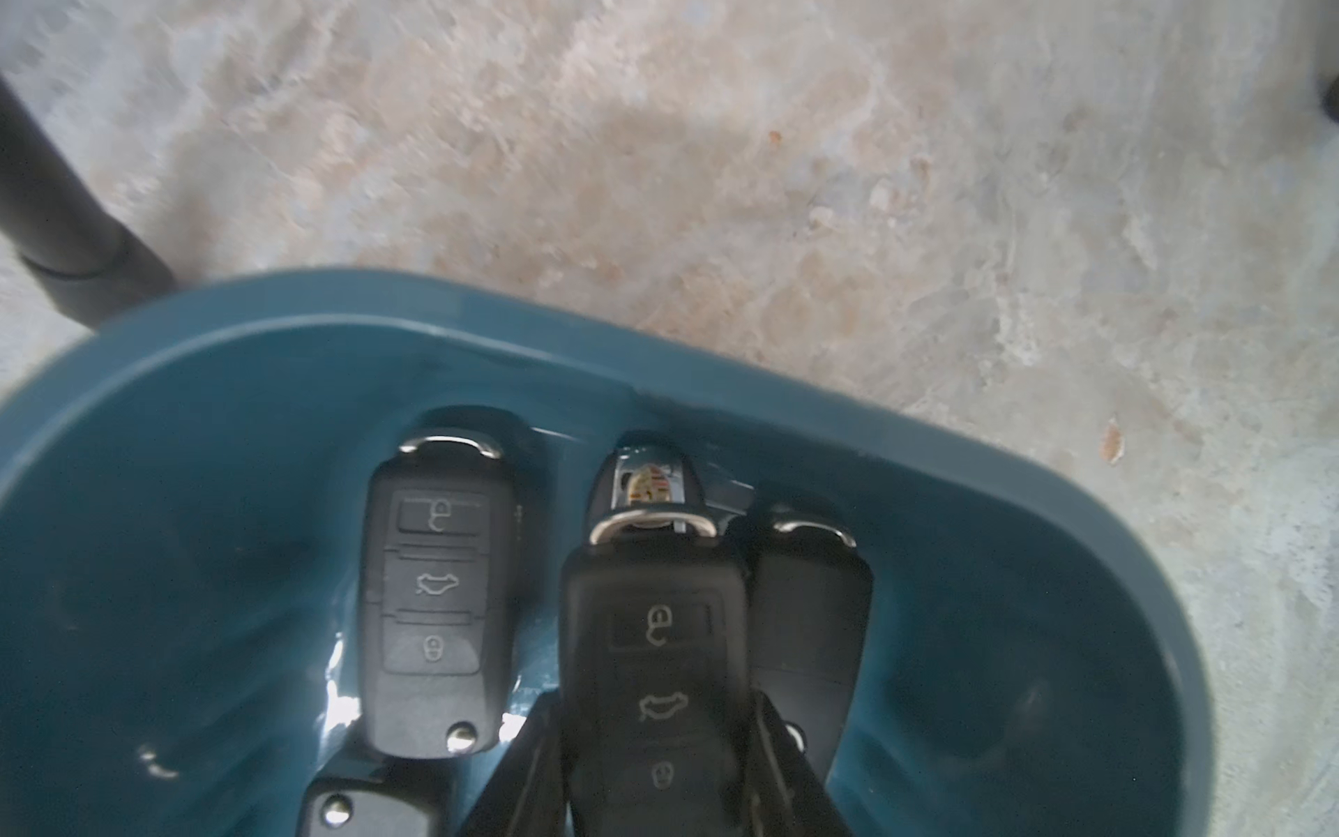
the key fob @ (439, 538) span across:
31 mm
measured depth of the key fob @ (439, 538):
101 mm
